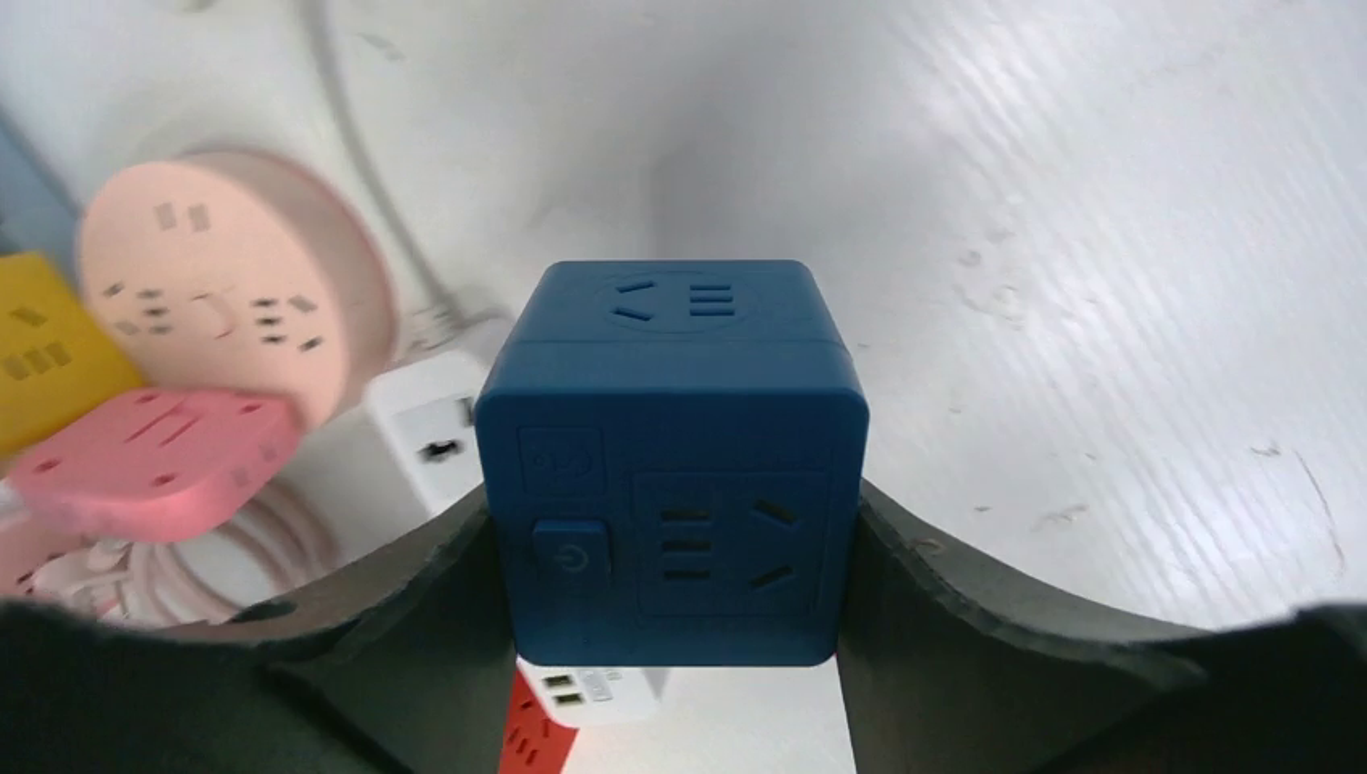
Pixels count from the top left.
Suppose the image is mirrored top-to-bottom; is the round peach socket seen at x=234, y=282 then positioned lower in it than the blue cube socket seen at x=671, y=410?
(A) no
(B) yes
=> B
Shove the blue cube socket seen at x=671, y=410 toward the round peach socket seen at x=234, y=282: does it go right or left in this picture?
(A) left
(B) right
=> A
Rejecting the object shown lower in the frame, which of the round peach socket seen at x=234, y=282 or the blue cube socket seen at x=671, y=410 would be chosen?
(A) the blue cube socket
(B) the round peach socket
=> B
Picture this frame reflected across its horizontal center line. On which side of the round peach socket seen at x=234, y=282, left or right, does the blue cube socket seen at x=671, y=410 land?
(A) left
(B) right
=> B
